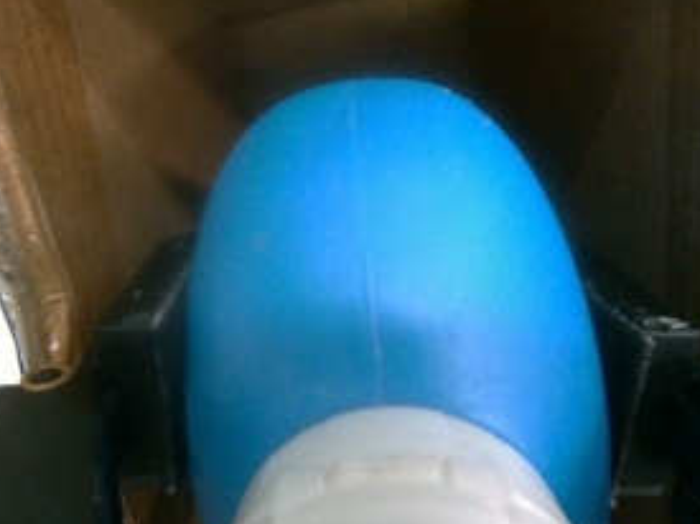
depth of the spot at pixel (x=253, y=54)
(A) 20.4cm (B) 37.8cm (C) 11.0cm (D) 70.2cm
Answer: A
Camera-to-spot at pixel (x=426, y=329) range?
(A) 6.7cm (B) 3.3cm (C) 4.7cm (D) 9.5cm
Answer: A
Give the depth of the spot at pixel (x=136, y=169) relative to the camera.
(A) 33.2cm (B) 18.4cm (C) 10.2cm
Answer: C
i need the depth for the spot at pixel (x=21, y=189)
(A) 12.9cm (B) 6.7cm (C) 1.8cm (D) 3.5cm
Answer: B
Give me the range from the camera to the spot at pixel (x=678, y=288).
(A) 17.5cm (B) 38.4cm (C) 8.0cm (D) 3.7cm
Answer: C
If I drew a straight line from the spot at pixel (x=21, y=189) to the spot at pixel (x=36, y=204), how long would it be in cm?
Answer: 0.3cm.
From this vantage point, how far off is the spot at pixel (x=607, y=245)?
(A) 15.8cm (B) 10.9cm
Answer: B
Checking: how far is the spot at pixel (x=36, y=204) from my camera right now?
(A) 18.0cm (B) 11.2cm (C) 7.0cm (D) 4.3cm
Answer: C
